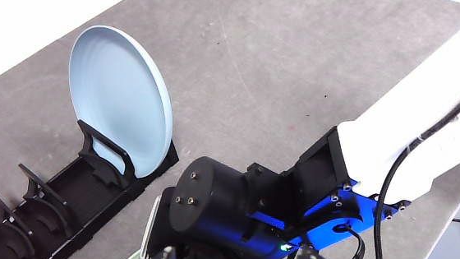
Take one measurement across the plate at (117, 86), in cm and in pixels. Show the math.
True span: about 18.7 cm
Opposite edges: (73, 46), (170, 143)
Span in pixels = sqrt((170 - 73)^2 + (143 - 46)^2) = 137 px
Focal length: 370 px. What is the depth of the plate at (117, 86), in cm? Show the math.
Distance from the camera = focal length * true span / span in pixels = 370 * 18.7 / 137 = 50.5 cm
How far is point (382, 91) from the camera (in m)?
0.604
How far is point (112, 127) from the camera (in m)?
0.532
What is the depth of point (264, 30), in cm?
72.0
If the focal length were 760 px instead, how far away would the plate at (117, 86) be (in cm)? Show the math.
Distance from the camera = focal length * true span / span in pixels = 760 * 18.7 / 137 = 103.7 cm
